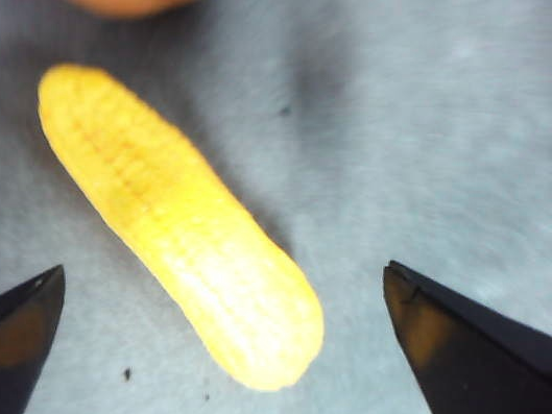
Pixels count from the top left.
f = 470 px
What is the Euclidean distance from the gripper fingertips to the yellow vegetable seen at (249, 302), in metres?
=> 0.030 metres
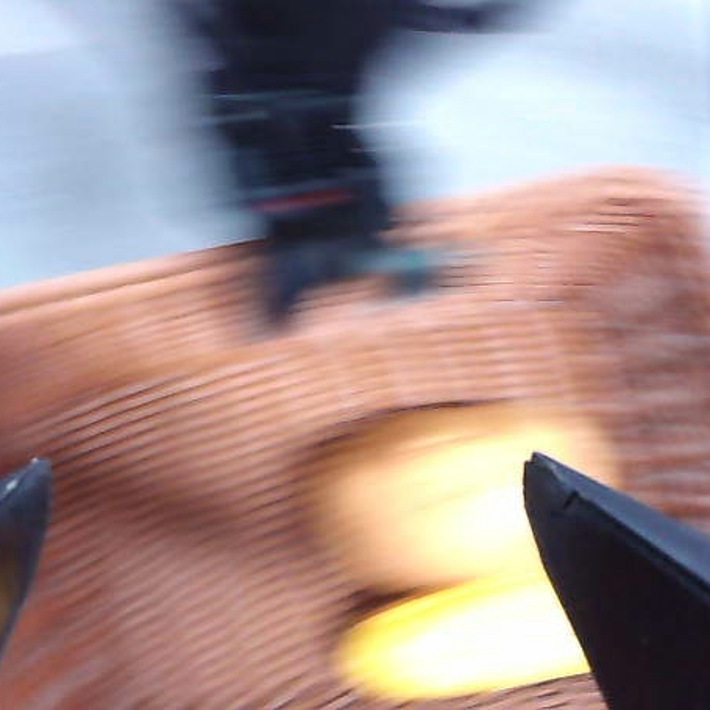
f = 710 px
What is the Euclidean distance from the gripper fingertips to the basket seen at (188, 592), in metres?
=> 0.158 metres
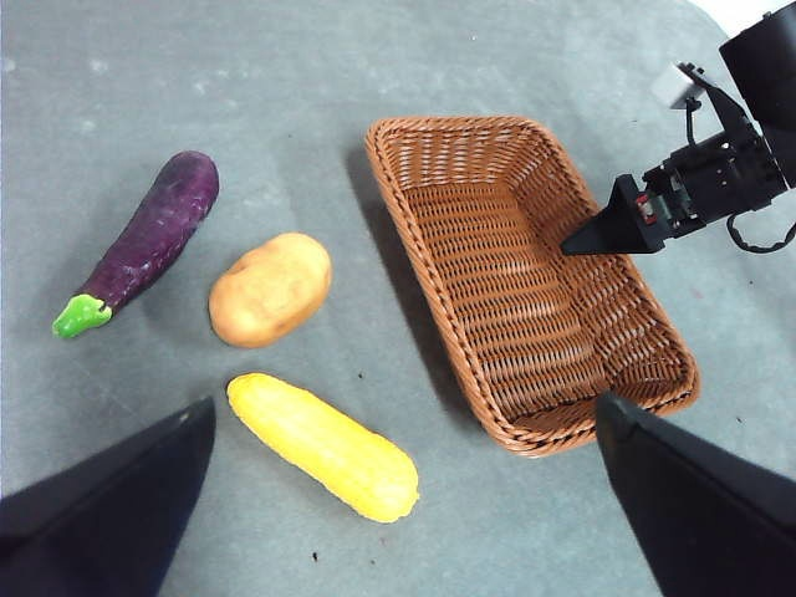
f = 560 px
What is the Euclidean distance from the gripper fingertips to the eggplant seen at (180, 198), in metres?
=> 0.328 metres
